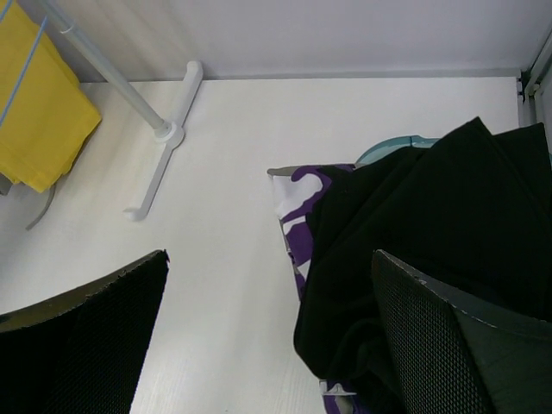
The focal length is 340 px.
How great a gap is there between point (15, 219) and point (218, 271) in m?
0.476

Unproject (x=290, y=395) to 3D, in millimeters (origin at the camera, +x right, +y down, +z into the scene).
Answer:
(18, 233, 421)

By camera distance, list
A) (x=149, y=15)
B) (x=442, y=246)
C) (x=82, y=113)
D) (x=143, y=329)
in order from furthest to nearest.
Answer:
1. (x=82, y=113)
2. (x=149, y=15)
3. (x=442, y=246)
4. (x=143, y=329)

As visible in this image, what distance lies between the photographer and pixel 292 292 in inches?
18.78

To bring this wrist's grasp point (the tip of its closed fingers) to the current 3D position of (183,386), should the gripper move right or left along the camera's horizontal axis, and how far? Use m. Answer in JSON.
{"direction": "left", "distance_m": 0.122}

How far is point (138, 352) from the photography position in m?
0.117

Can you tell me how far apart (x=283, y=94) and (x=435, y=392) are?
62.2 cm

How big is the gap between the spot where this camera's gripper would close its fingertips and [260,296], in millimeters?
353

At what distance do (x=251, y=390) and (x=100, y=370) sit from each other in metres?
0.392

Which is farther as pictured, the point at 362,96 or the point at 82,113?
the point at 82,113

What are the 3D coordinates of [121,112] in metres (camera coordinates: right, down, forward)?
(-0.344, -0.216, 0.746)

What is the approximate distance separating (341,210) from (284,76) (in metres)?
0.451

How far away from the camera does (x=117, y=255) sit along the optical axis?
57.7 centimetres

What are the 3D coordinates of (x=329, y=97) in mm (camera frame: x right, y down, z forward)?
(99, -205, 618)

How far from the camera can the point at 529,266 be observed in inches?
11.32

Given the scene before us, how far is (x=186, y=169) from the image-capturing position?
2.049 ft

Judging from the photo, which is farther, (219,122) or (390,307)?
(219,122)

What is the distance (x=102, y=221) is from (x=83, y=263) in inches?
3.22

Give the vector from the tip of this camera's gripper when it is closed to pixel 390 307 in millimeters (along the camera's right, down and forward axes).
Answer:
(46, 16, -23)

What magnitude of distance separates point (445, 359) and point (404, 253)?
0.208 m

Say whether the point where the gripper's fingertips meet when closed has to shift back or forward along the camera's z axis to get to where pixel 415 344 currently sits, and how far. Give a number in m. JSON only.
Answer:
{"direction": "back", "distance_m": 0.045}

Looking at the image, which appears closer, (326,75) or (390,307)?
(390,307)

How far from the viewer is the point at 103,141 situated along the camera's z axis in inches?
28.19

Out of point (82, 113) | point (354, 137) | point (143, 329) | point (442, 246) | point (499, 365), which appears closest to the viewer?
point (499, 365)

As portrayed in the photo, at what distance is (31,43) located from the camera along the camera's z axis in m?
0.608

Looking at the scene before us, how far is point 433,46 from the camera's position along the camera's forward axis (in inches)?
22.25

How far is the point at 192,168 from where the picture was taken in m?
0.622
